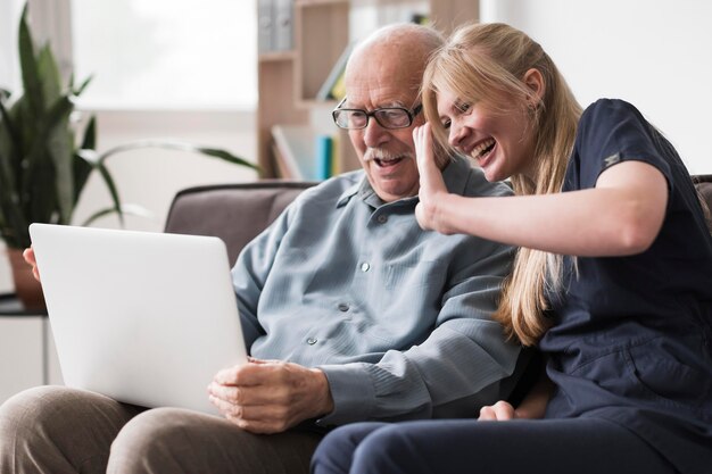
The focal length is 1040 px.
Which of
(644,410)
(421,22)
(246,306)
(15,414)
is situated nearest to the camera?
(644,410)

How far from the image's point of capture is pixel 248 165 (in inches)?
125

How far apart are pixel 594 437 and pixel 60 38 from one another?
3307 mm

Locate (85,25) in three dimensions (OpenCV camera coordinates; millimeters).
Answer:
(-1115, -873, 4277)

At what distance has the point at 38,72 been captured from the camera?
10.2 feet

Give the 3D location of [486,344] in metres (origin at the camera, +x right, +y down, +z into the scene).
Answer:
(0.20, 0.17, 1.62)

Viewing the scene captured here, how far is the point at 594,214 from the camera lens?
123 centimetres

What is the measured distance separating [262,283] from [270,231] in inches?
4.6

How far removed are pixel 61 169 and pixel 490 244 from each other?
173 cm

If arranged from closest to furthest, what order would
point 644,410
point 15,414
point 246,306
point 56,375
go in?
point 644,410
point 15,414
point 246,306
point 56,375

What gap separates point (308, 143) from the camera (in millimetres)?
3795

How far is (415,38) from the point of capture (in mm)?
1874

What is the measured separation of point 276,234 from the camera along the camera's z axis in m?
2.01

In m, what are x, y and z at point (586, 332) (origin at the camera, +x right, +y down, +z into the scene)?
(0.33, 0.13, 1.46)

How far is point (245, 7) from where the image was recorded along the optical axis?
4.52 metres

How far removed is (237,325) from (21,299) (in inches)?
70.1

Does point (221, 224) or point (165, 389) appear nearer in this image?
point (165, 389)

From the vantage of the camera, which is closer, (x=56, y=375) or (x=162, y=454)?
(x=162, y=454)

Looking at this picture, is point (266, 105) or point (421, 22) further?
point (266, 105)

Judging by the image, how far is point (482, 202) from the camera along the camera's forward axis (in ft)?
4.43

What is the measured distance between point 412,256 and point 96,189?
2.63 metres

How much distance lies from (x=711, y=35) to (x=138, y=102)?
281 centimetres

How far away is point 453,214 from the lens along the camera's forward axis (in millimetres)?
1382
